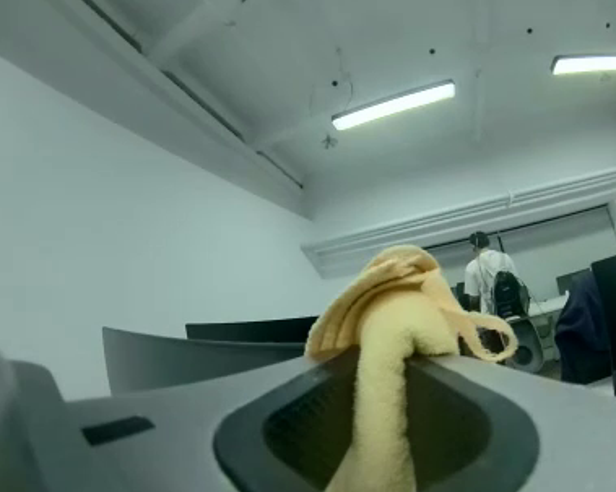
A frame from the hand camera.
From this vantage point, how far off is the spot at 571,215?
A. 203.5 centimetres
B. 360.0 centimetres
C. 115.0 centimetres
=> A.
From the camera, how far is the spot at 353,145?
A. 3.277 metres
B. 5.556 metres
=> A.
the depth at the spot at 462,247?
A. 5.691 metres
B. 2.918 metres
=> B.
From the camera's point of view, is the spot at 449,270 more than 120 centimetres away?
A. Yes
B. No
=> A.
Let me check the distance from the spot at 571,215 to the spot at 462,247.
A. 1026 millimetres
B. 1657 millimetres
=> B.
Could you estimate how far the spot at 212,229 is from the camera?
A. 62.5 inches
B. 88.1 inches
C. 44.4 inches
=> B.
